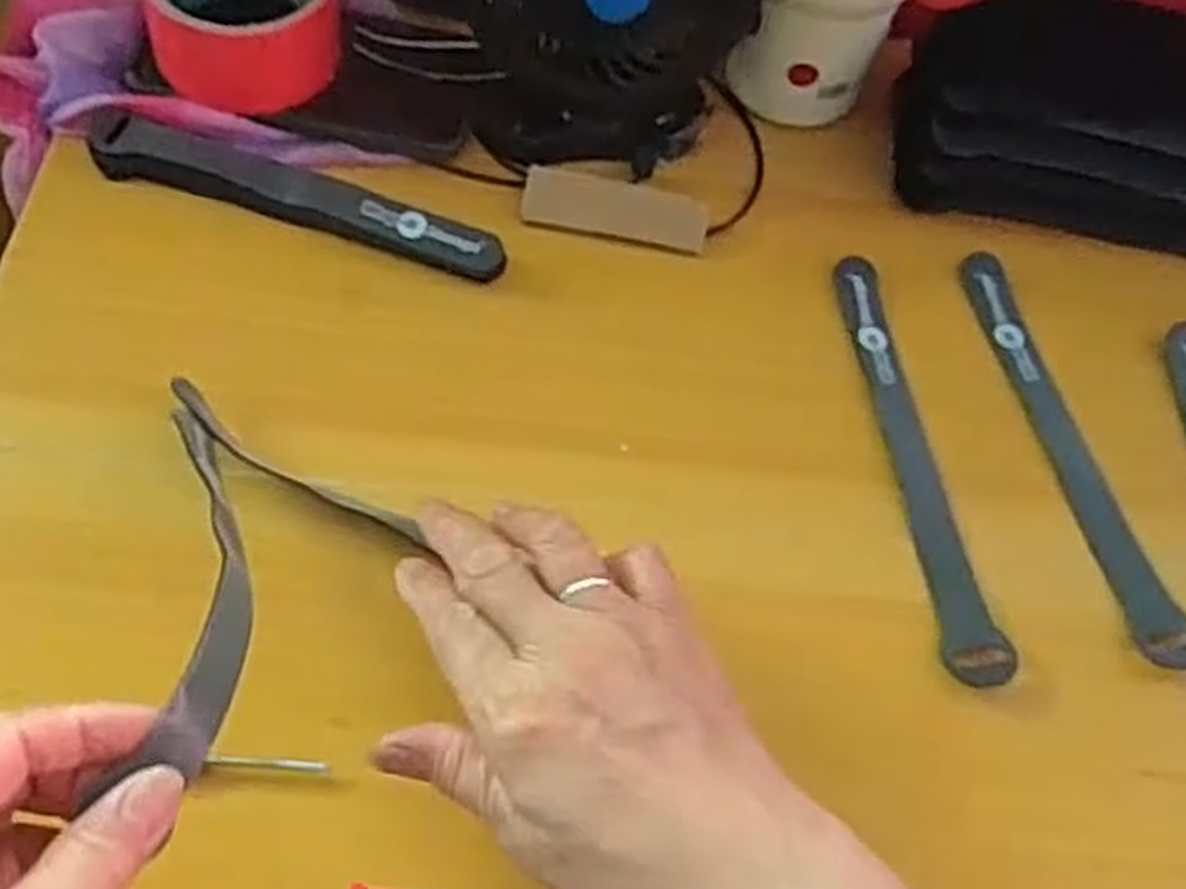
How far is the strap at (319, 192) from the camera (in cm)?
51.7
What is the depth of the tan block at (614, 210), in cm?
53.1
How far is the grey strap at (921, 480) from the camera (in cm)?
47.4
